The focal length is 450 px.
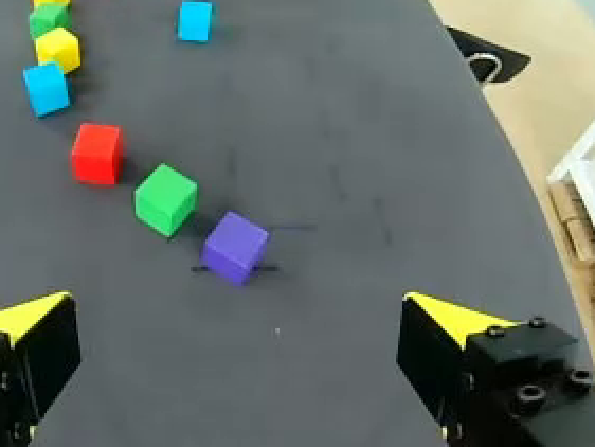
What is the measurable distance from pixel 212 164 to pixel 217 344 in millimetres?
139

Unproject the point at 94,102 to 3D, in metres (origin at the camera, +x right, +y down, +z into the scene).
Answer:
(-0.171, -0.098, 0.339)

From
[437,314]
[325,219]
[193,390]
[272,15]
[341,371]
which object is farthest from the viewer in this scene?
[272,15]

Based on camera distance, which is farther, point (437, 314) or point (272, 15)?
point (272, 15)

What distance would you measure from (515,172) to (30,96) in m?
0.441

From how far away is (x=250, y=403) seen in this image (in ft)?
0.815

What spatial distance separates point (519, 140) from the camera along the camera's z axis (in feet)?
5.514

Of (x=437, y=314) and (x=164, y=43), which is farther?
(x=164, y=43)

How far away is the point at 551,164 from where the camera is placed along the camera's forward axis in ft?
5.416

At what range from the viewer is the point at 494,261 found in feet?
1.114

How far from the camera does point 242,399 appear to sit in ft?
0.816

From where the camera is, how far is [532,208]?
0.381 meters

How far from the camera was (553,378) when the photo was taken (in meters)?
0.072

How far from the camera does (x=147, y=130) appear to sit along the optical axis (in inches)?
13.25

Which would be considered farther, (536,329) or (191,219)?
(191,219)

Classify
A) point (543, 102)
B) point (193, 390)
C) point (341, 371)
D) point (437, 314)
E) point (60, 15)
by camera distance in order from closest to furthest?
1. point (437, 314)
2. point (193, 390)
3. point (341, 371)
4. point (60, 15)
5. point (543, 102)

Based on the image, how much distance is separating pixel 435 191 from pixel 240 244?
0.599 feet

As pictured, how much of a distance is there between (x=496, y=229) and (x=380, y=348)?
15.5 centimetres

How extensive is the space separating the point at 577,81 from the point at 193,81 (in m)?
2.505

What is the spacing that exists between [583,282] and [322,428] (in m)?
1.458

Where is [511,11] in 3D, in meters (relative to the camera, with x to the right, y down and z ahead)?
(1.403, -1.275, 2.388)

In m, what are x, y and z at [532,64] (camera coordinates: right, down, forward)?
(1.287, -0.791, 2.063)

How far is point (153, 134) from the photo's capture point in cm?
33.5
